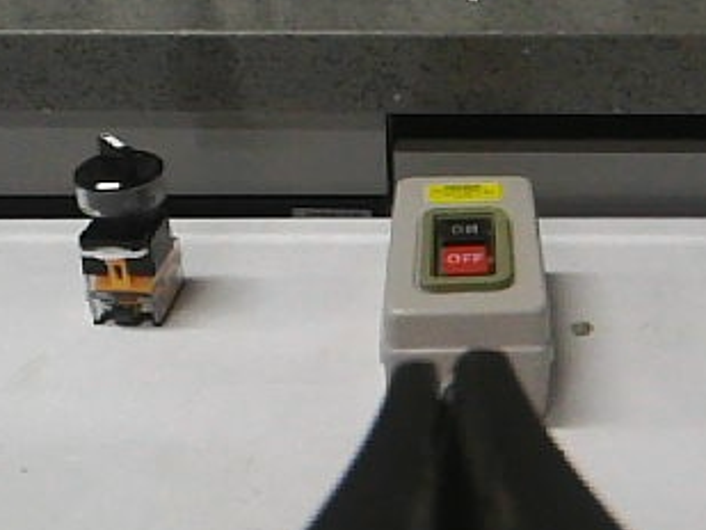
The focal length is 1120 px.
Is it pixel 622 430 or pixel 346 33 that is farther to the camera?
pixel 346 33

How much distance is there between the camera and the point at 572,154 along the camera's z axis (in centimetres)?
51.7

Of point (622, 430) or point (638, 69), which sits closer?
point (622, 430)

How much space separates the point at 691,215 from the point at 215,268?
223 mm

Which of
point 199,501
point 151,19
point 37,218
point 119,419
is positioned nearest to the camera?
point 199,501

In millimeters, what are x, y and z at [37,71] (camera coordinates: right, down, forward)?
(-140, -87, 510)

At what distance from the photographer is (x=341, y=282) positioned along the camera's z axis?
49.2cm

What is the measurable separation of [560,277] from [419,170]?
9.1 centimetres

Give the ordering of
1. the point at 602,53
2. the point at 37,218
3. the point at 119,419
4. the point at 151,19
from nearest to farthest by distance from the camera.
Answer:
the point at 119,419
the point at 602,53
the point at 151,19
the point at 37,218

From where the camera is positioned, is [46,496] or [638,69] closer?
[46,496]

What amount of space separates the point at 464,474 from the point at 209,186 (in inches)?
18.42

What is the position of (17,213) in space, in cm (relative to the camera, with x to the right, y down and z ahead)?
(-16.3, -2.6, 56.6)

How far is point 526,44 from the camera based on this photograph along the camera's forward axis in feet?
1.57

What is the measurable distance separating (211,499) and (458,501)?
0.999 feet

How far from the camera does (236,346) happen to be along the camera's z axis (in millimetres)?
456

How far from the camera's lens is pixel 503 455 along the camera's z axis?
9.2cm

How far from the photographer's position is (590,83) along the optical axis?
1.588ft

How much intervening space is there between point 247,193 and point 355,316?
11.1 centimetres

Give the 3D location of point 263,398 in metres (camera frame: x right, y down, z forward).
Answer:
(-0.032, 0.048, 0.427)

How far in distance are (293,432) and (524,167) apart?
18.5 centimetres

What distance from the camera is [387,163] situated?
0.53m

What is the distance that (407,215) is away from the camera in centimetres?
43.8

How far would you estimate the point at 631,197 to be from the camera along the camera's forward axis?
526mm
